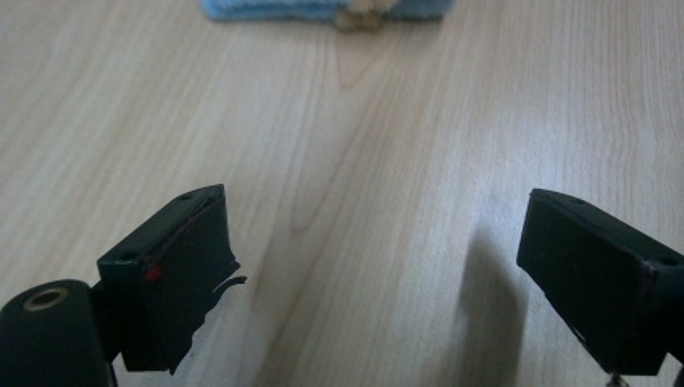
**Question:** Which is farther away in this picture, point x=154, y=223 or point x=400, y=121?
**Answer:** point x=400, y=121

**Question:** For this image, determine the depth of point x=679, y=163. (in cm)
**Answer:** about 11.7 cm

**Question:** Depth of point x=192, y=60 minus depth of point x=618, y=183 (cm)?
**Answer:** about 2.8 cm

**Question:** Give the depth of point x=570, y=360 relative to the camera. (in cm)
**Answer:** about 9.7 cm

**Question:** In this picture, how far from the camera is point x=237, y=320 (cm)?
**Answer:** about 10.5 cm

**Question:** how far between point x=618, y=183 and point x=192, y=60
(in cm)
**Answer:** about 16.5 cm

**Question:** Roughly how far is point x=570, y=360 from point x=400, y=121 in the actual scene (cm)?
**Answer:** about 9.0 cm

